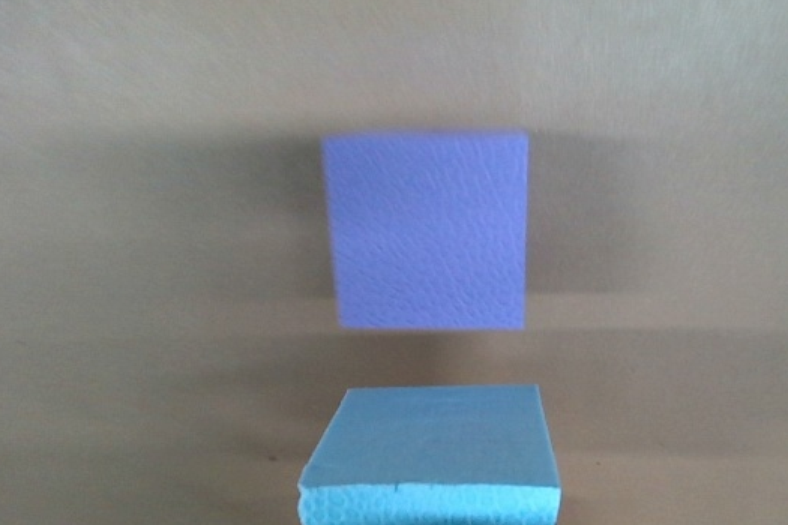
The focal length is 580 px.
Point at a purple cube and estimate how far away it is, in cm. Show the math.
Pixel: (430, 228)
Edge pixels: (329, 230), (526, 230)
Apparent span = 526 − 329 = 197 px
True span ≈ 6.3 cm
Depth = focal length × true span ÷ apparent span = 580 × 6.3 ÷ 197 = 18.5 cm
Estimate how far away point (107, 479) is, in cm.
30.5
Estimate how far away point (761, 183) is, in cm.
23.2
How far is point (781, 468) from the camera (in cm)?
28.1
